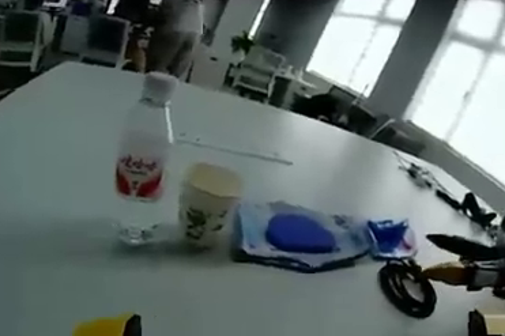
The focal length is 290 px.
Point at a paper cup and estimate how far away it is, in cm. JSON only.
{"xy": [211, 187], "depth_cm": 29.0}
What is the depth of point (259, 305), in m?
0.28
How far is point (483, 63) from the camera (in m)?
2.09
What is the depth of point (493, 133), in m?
2.03
